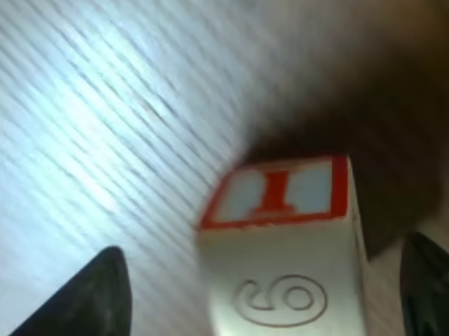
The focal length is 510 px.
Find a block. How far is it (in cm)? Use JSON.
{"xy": [279, 229], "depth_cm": 9.0}
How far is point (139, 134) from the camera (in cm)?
12.4
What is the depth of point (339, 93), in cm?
11.2
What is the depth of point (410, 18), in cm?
10.5
